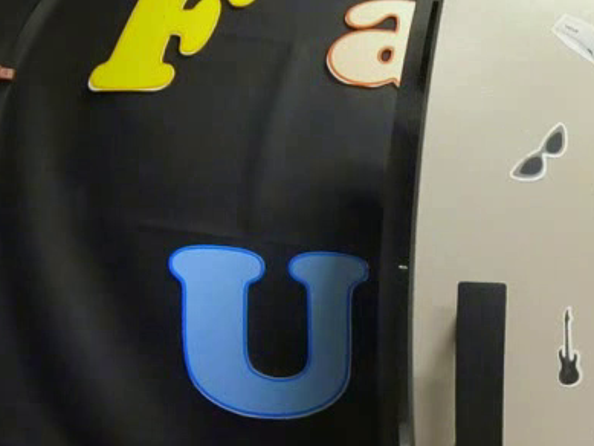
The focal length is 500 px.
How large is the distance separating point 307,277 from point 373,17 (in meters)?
0.562

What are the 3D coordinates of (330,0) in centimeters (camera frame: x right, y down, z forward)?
(1.8, -48.6, 88.9)

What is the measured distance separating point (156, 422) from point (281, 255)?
38.8 cm

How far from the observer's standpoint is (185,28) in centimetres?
86.3

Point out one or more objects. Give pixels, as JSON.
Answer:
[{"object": "door", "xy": [593, 307]}, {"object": "handle", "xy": [481, 382]}]

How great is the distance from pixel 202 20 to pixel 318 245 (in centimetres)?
53.0

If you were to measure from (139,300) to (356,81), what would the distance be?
55.8 cm

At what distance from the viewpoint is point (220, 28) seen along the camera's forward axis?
868 mm

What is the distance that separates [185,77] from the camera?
0.850 metres

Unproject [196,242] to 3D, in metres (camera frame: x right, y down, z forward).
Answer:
(-0.170, 0.032, 0.801)

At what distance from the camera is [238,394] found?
0.758 meters

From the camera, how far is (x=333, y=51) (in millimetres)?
867

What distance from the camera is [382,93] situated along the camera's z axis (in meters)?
0.855

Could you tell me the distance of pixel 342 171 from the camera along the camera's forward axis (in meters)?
0.826

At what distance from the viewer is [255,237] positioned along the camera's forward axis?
80.4 centimetres
